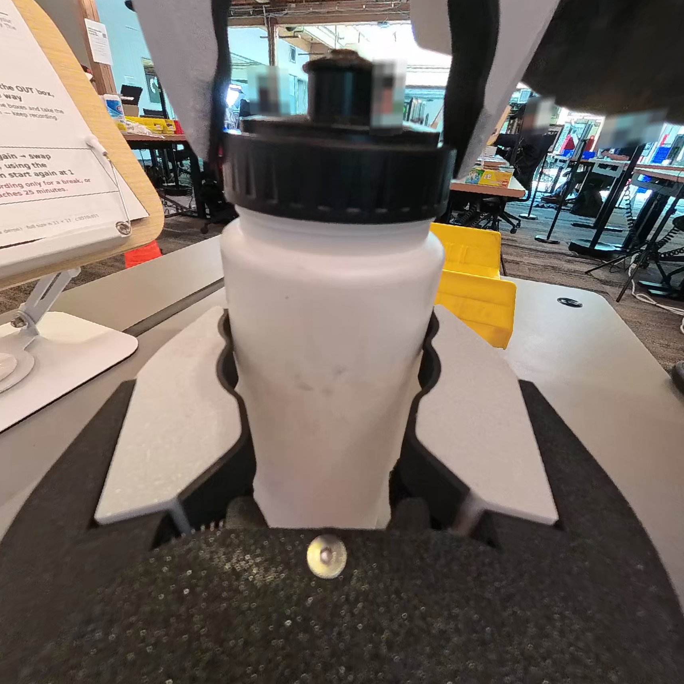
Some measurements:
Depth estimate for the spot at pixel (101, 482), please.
The depth is 0.06 meters.
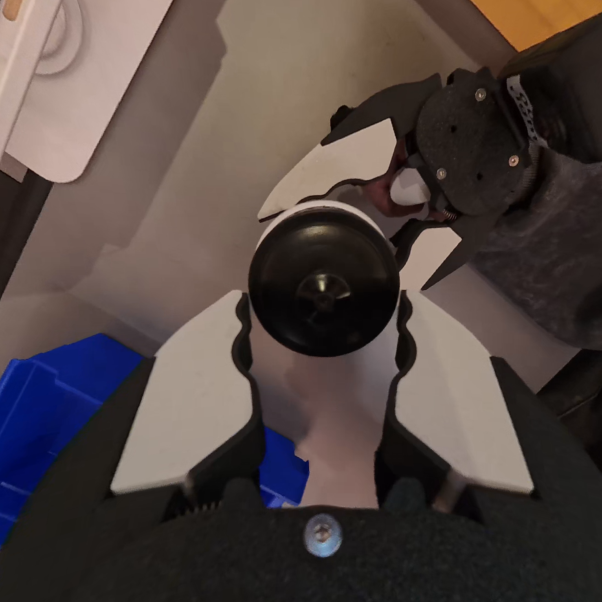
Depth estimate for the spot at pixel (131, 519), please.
The depth is 0.06 meters.
